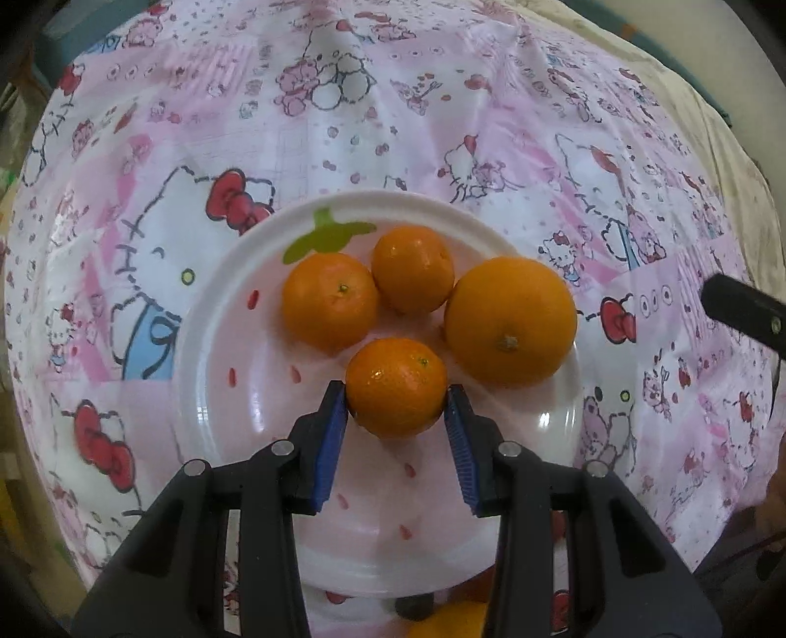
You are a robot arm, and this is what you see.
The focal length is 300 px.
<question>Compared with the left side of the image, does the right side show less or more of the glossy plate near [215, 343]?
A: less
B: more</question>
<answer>A: less</answer>
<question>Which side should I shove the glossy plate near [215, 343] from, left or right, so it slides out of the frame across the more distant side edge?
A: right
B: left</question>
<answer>B: left</answer>
